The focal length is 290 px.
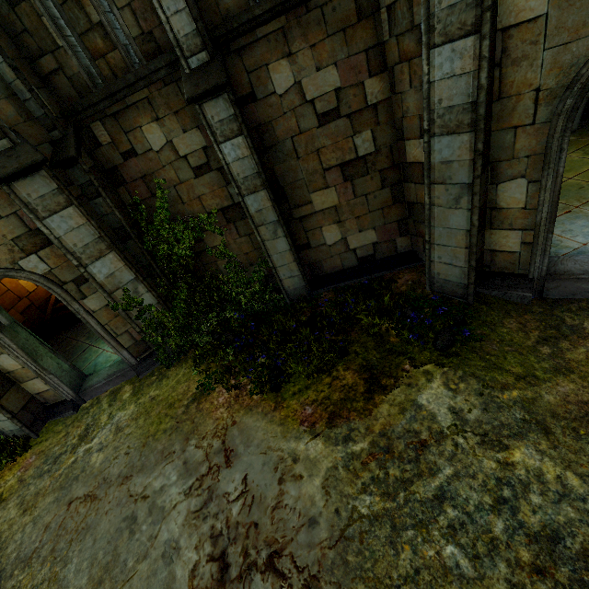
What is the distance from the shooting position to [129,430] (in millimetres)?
6840

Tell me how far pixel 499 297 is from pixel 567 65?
12.7 ft

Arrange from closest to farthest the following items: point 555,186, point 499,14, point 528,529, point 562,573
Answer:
1. point 562,573
2. point 528,529
3. point 499,14
4. point 555,186

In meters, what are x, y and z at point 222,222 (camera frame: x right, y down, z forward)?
(-1.86, -1.86, 7.58)

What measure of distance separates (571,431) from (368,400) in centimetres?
273

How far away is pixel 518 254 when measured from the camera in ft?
18.6

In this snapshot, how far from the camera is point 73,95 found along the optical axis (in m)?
6.26

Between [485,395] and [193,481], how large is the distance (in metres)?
5.12

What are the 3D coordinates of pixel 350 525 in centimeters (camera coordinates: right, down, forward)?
(75, 310, 396)

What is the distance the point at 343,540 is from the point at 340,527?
0.14 metres

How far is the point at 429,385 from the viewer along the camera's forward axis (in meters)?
5.01

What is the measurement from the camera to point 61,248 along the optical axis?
6.30 meters

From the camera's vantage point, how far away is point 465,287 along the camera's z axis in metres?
5.96

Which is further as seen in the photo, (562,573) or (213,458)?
(213,458)

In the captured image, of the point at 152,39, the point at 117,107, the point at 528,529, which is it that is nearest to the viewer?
the point at 528,529

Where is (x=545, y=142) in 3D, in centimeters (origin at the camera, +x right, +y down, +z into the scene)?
(381, -232, 448)

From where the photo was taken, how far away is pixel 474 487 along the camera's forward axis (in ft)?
12.5

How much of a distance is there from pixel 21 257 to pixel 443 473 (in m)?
9.01

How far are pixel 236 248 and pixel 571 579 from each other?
7821 millimetres

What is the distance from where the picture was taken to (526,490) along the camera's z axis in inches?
144

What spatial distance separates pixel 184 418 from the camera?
21.0ft

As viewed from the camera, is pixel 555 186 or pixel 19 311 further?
pixel 19 311
